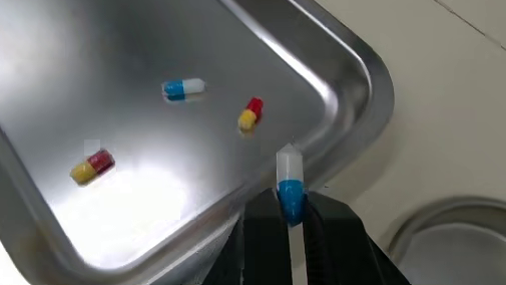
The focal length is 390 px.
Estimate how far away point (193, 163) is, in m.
0.208
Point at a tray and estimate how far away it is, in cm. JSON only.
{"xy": [67, 25], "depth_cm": 24.9}
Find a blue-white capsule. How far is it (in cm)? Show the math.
Pixel: (174, 90)
Endpoints: (162, 92), (204, 87)
Size in the image = √((204 - 162)² + (92 - 87)²) = 42 px
Real size ≈ 2.4 cm
Distance = focal length × real size / size in the image = 390 × 2.4 / 42 = 22.3 cm
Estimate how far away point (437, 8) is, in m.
0.270
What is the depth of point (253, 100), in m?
0.218
